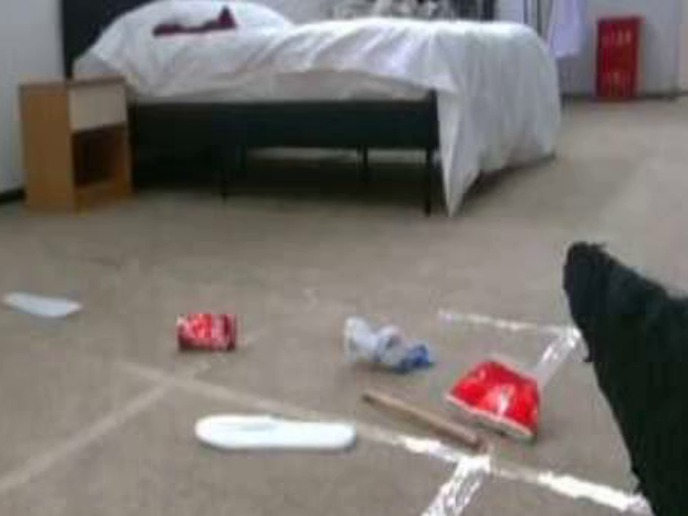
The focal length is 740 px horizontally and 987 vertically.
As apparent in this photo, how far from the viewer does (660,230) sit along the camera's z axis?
261.9 cm

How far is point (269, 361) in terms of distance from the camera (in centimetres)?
157.4

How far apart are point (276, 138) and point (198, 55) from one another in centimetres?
49.4

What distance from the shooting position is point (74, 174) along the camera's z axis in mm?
3139

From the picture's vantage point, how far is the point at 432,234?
8.635 feet

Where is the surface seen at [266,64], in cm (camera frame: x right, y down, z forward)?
(-34.1, -62.5, 314.7)

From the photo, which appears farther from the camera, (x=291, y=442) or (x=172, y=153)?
(x=172, y=153)

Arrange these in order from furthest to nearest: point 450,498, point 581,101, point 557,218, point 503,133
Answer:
point 581,101 → point 503,133 → point 557,218 → point 450,498

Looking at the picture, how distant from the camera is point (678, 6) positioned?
6.685 m

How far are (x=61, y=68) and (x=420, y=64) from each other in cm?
193.5

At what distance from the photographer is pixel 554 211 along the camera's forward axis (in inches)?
113.78

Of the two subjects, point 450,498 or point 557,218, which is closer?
point 450,498

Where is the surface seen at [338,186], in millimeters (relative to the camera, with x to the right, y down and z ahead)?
(-39, -258, 3563)

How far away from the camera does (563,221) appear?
2.779 metres

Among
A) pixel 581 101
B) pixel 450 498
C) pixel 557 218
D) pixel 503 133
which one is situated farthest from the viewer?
pixel 581 101

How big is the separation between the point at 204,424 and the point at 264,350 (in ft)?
1.152

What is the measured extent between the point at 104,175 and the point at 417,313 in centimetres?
203.5

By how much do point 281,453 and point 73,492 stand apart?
0.340 m

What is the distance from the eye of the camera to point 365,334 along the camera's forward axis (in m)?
1.536

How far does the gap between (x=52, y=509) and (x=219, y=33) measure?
252.0 cm

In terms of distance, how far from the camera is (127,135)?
11.257ft

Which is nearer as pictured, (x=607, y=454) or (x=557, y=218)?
(x=607, y=454)

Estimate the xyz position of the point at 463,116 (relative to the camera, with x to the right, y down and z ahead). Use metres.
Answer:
(0.421, -0.387, 2.809)
